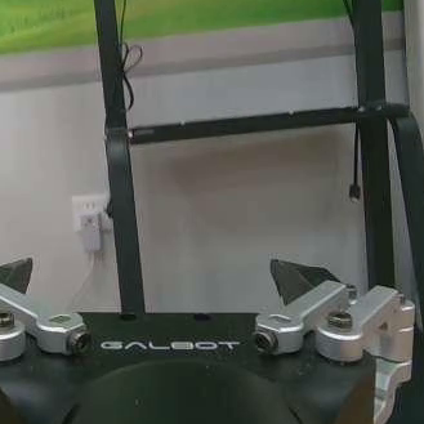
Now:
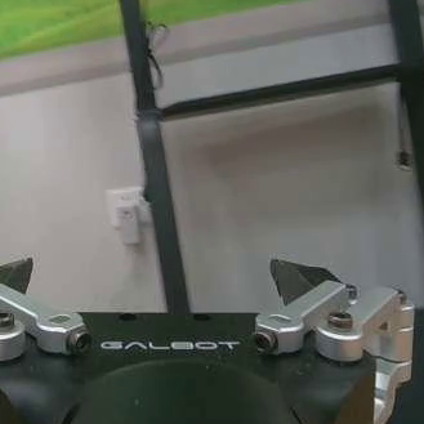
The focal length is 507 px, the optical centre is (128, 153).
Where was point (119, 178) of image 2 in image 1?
[84, 185]
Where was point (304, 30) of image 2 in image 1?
[274, 54]
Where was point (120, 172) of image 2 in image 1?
[86, 178]
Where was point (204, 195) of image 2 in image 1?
[165, 207]
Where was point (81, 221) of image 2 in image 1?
[44, 224]
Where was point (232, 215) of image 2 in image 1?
[191, 228]
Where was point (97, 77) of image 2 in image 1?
[68, 85]
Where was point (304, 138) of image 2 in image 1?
[265, 159]
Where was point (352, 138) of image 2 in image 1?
[309, 162]
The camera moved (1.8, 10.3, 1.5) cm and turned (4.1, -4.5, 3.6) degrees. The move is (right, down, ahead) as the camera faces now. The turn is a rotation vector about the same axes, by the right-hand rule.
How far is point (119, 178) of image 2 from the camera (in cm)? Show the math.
Same point in image 1: (84, 185)
Lens distortion: small
Corrected for the turn = (84, 185) rotated by (-4.1, 4.5, -3.6) degrees = (127, 223)
Parallax in y = 223 - 178 = 45 px
Pixels from centre = 223 - 153 = 70 px
Depth = (focal length · move down - pixels from centre · move ahead) / parallax = (507 · 10.3 - 70 · 1.5) / 45 = (5222.1 - 105) / 45 = 5117.1 / 45 = 113.7 cm
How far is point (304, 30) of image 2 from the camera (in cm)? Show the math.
Same point in image 1: (274, 54)
Lens distortion: small
Corrected for the turn = (274, 54) rotated by (-4.1, 4.5, -3.6) degrees = (311, 79)
Parallax in y = 79 - 30 = 49 px
Pixels from centre = 79 - 153 = -74 px
Depth = (focal length · move down - pixels from centre · move ahead) / parallax = (507 · 10.3 - (-74) · 1.5) / 49 = (5222.1 - (-111)) / 49 = 5333.1 / 49 = 108.8 cm
